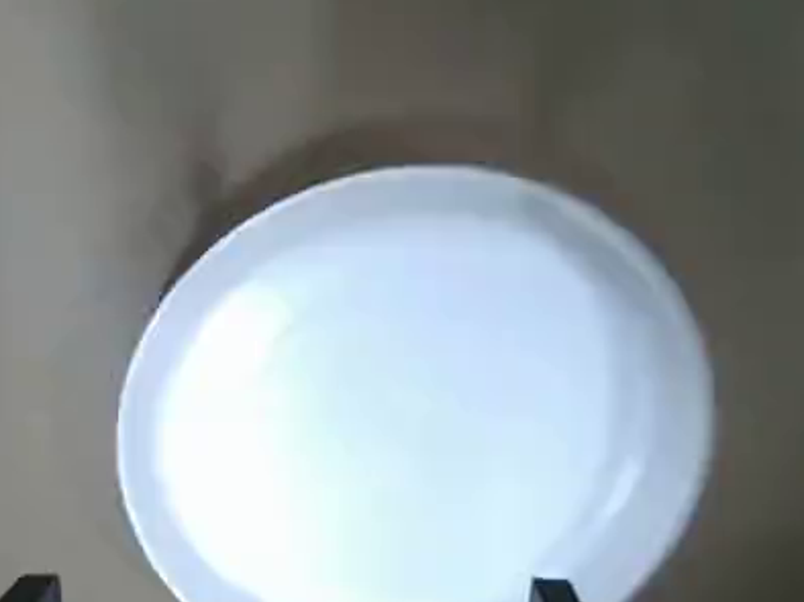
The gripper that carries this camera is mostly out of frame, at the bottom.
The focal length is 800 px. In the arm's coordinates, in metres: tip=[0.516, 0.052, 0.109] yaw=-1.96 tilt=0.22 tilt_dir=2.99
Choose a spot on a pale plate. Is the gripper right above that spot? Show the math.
Pale plate: at (415, 427)
Where the gripper would land: (305, 380)
Gap right in the picture ≈ 0.037 m
Gap up in the picture ≈ -0.018 m
Picture right, in the arm's axes = (cos(yaw), sin(yaw)) = (cos(-1.96), sin(-1.96)) = (-0.379, -0.925)
Picture up, in the arm's axes = (-sin(yaw), cos(yaw)) = (0.925, -0.379)
Move = gap right × picture right + gap up × picture up = 0.037 × (-0.379, -0.925) + (-0.018) × (0.925, -0.379) = (-0.031, -0.027) m
New position = tip + move = (0.516, 0.052) + (-0.031, -0.027) = (0.485, 0.025) m
Distance to move = √((-0.031)² + (-0.027)²) = 0.041 m
Lined up (within 0.02 m)? 0.041 ≥ 0.02, so no
